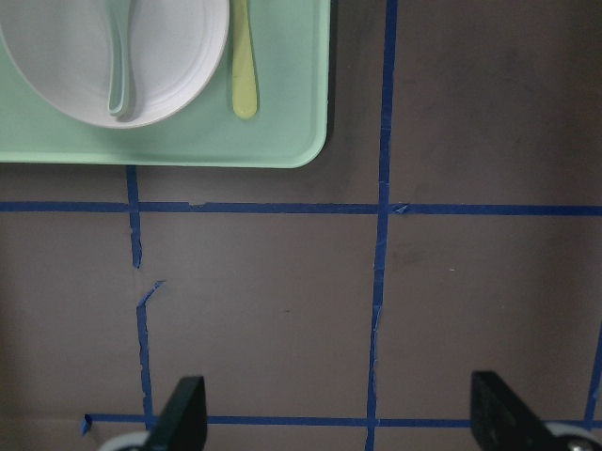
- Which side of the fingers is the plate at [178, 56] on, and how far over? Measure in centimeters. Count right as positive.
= -12.6
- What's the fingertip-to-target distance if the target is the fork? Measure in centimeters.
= 31.9
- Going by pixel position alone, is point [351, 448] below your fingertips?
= yes
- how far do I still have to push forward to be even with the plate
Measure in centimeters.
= 24.9
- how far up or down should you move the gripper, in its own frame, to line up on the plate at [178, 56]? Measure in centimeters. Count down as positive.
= -18.5
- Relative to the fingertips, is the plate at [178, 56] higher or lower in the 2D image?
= higher
